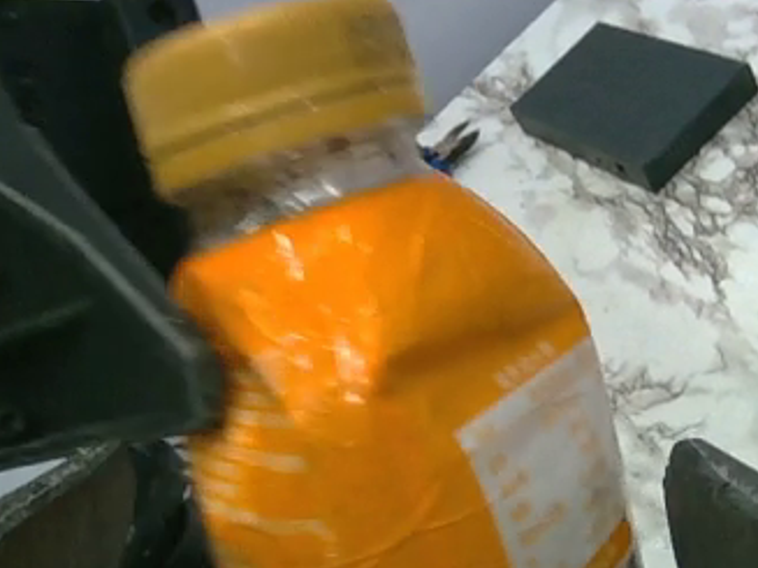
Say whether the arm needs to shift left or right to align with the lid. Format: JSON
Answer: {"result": "left"}
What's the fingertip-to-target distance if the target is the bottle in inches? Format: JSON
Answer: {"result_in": 1.0}
